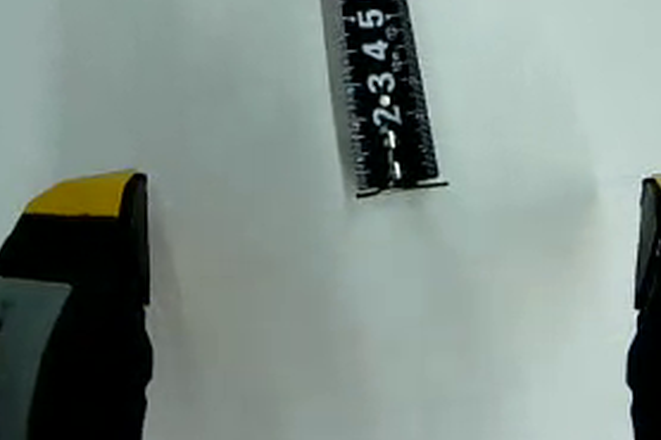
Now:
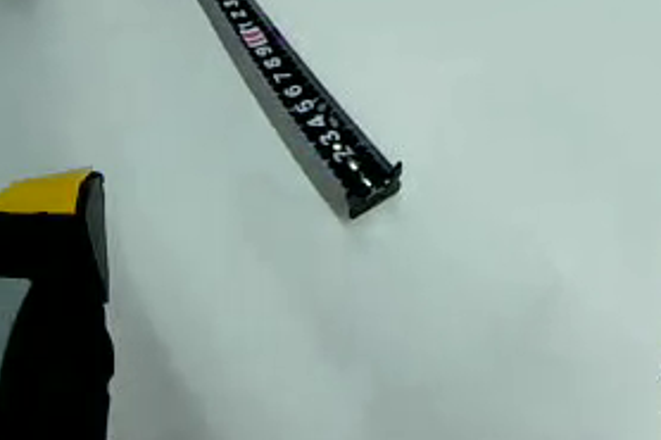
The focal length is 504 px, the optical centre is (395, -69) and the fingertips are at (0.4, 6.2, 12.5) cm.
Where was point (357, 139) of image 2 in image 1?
[413, 104]
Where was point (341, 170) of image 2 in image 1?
[373, 139]
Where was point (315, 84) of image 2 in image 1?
out of view
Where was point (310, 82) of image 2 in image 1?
out of view
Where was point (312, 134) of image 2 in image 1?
[361, 69]
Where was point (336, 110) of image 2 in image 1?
[407, 46]
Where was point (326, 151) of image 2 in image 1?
[368, 102]
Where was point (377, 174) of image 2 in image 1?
[413, 167]
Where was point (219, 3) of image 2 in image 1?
out of view
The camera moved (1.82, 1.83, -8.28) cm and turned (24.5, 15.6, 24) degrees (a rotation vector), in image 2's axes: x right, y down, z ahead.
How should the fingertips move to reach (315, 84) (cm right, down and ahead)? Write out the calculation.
Same point in image 1: out of view, so can't triangulate
Depth by eye ≈ 21.5 cm
Right of the camera ≈ -3.6 cm
Down from the camera ≈ 6.8 cm
Offset = (right, down, depth) - fingertips = (-3.6, 6.8, 21.5) - (0.4, 6.2, 12.5) = (-4.0, 0.6, 9.0) cm
Would the fingertips close on that exact spot? no
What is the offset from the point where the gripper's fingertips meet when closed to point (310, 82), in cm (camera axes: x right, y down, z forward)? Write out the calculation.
Same point in image 1: out of view, so can't triangulate
Depth by eye ≈ 21.7 cm
Right of the camera ≈ -3.8 cm
Down from the camera ≈ 6.7 cm
Offset = (right, down, depth) - fingertips = (-3.8, 6.7, 21.7) - (0.4, 6.2, 12.5) = (-4.2, 0.5, 9.2) cm
Would the fingertips close on that exact spot? no
